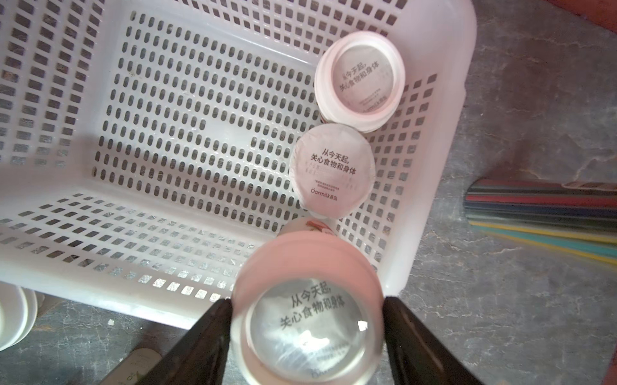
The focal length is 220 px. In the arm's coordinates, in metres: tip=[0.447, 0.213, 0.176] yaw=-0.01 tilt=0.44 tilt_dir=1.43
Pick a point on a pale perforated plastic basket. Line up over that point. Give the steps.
Pale perforated plastic basket: at (159, 108)
Where the gripper would land: (297, 231)
Gap right in the image ≈ -0.150 m
Gap up in the image ≈ 0.127 m
Image right, in the arm's axes = (cos(yaw), sin(yaw)) = (cos(-0.01), sin(-0.01)) = (1.000, -0.010)
Image up, in the arm's axes = (-sin(yaw), cos(yaw)) = (0.010, 1.000)
Move = gap right × image right + gap up × image up = -0.150 × (1.000, -0.010) + 0.127 × (0.010, 1.000) = (-0.149, 0.129) m
Goal = tip + move = (0.447, 0.213) + (-0.149, 0.129) = (0.298, 0.342) m
Length of the move = √((-0.149)² + 0.129²) = 0.197 m
Lined up already (within 0.02 m)? 0.197 ≥ 0.02, so no
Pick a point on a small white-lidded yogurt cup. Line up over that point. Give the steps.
Small white-lidded yogurt cup: at (361, 67)
Where the gripper would land: (297, 231)
Gap right in the image ≈ 0.049 m
Gap up in the image ≈ 0.140 m
Image right, in the arm's axes = (cos(yaw), sin(yaw)) = (cos(-0.01), sin(-0.01)) = (1.000, -0.010)
Image up, in the arm's axes = (-sin(yaw), cos(yaw)) = (0.010, 1.000)
Move = gap right × image right + gap up × image up = 0.049 × (1.000, -0.010) + 0.140 × (0.010, 1.000) = (0.050, 0.140) m
Goal = tip + move = (0.447, 0.213) + (0.050, 0.140) = (0.497, 0.353) m
Length of the move = √(0.050² + 0.140²) = 0.149 m
Lined up already (within 0.02 m)? 0.149 ≥ 0.02, so no
